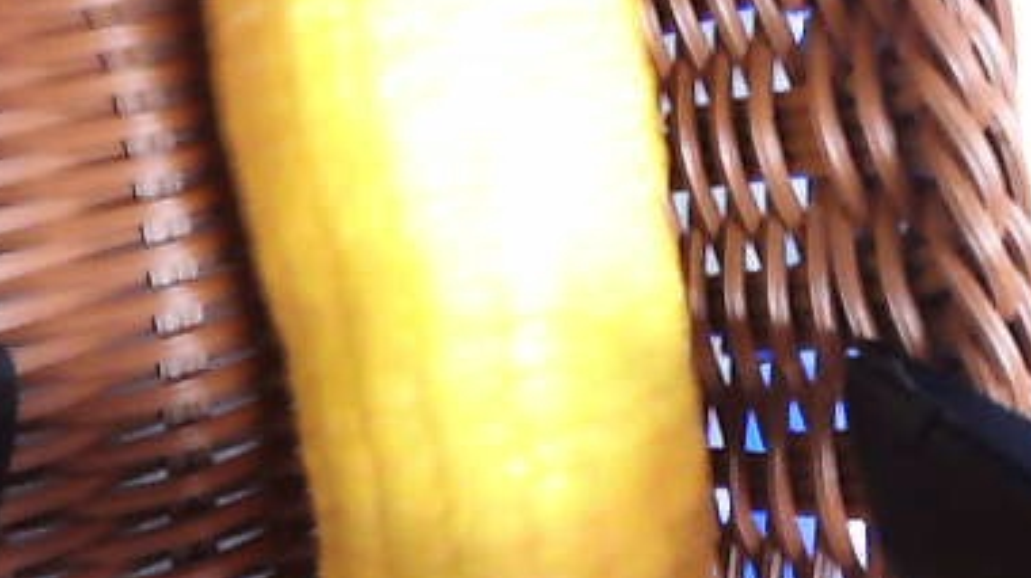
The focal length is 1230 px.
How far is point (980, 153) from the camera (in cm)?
12.6
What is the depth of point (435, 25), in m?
0.125
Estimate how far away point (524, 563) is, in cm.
12.3
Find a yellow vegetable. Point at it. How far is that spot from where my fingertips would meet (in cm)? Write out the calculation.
Where the fingertips would meet: at (434, 392), depth ≈ 13.3 cm
Yellow vegetable: at (435, 85), depth ≈ 12.4 cm
Ahead = object depth − fingertip depth = 12.4 − 13.3 = -0.9 cm
Right of the fingertips ≈ 0.0 cm
Down from the fingertips ≈ -3.3 cm
Total distance = √(ahead² + right² + down²) = √((-0.9)² + 0.0² + (-3.3)²) = 3.4 cm
